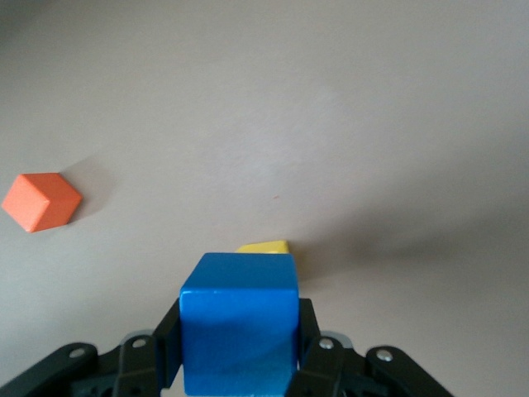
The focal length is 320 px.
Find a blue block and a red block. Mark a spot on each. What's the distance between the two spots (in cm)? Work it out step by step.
Blue block: pixel (240, 298), depth ≈ 13.6 cm
Red block: pixel (41, 202), depth ≈ 35.5 cm
Offset across the image ≈ 24.4 cm
Depth offset = 35.5 - 13.6 = 21.9 cm
Total distance = √(offset across the image² + depth offset²) = √(24.4² + 21.9²) = 32.8 cm
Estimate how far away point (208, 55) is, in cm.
33.8
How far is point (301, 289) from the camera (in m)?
0.343
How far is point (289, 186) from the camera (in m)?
0.334
